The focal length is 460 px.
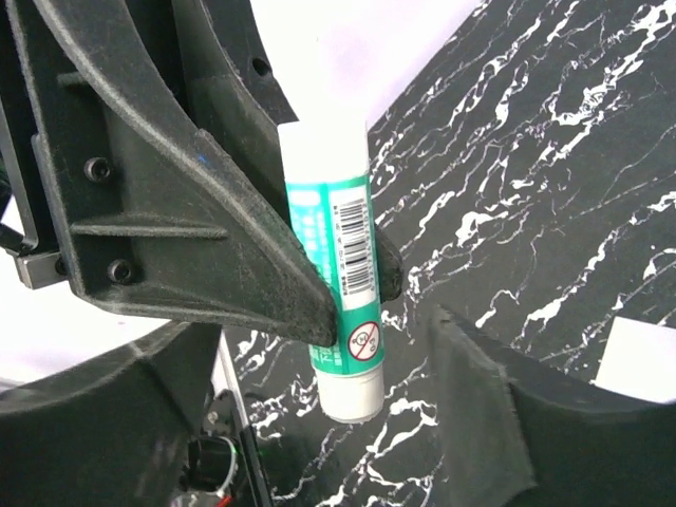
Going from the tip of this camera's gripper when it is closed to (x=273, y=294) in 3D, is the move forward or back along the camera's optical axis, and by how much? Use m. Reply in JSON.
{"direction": "back", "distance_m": 0.041}

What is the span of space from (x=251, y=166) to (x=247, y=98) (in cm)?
1.9

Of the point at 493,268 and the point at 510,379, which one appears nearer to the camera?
the point at 510,379

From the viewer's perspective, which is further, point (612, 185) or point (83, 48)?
point (612, 185)

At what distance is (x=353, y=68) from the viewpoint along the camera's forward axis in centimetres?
65.0

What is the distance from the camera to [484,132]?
0.509 meters

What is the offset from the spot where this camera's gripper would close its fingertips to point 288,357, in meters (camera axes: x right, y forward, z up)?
(-0.055, 0.425, -0.111)

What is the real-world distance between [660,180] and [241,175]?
1.241ft

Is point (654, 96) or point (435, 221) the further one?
point (435, 221)

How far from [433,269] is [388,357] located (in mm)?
102

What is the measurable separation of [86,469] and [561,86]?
20.38 inches

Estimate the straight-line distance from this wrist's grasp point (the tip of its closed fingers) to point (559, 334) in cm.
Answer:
28.6

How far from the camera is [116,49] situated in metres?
0.111

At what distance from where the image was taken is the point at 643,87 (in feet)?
1.320

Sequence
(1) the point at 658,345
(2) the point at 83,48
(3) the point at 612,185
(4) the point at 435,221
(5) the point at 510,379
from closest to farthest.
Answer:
(5) the point at 510,379 → (2) the point at 83,48 → (1) the point at 658,345 → (3) the point at 612,185 → (4) the point at 435,221

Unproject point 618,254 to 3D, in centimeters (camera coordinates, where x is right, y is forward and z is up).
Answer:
(22.3, 35.9, 0.0)

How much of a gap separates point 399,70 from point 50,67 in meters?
0.619

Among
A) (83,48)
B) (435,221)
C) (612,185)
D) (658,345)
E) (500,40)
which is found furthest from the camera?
(500,40)

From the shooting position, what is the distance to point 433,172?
0.535 m

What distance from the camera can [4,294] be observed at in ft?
2.154

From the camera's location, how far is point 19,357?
72.1cm

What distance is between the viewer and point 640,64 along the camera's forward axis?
41.4 cm

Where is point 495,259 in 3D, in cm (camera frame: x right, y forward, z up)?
(15.0, 43.2, -0.6)

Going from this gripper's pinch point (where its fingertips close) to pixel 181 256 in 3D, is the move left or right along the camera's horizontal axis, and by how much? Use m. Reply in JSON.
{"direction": "left", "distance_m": 0.037}

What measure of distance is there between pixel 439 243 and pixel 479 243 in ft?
0.150

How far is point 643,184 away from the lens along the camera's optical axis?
1.208 feet

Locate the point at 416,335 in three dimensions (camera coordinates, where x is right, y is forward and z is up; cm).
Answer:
(7.9, 45.7, -8.2)
